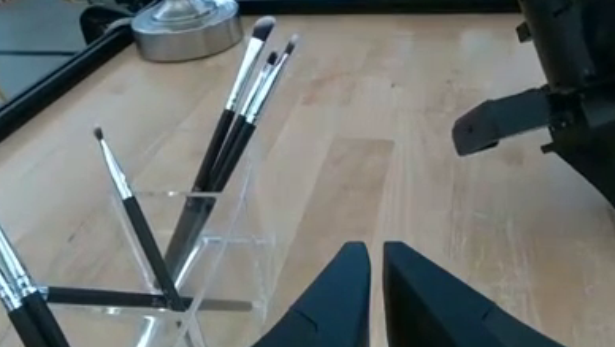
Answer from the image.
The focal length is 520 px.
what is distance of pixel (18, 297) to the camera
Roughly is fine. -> 18 cm.
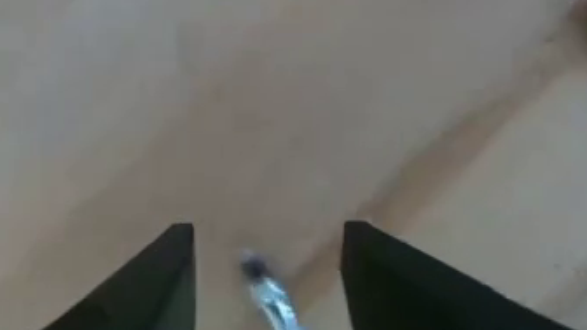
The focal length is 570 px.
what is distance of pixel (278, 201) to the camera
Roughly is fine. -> 13 cm.
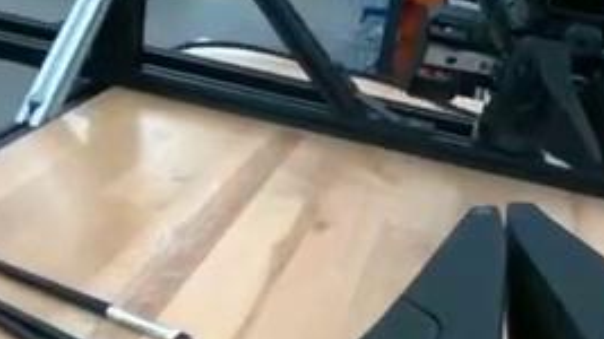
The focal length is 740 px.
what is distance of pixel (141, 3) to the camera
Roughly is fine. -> 66 cm.
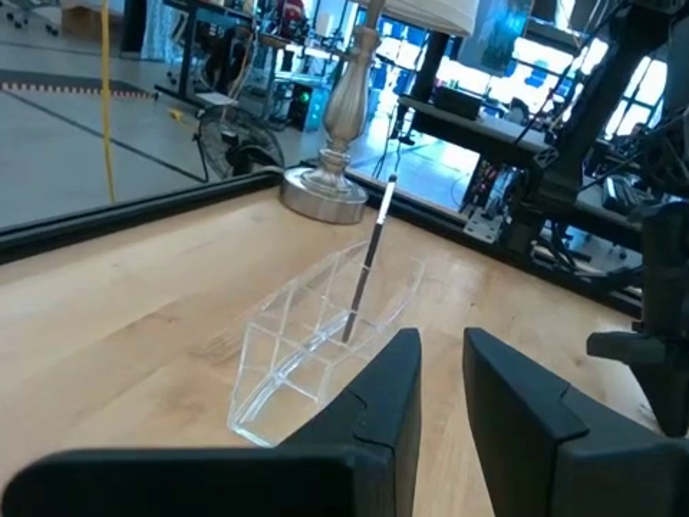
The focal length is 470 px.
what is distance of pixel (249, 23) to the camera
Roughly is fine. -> 414 cm.
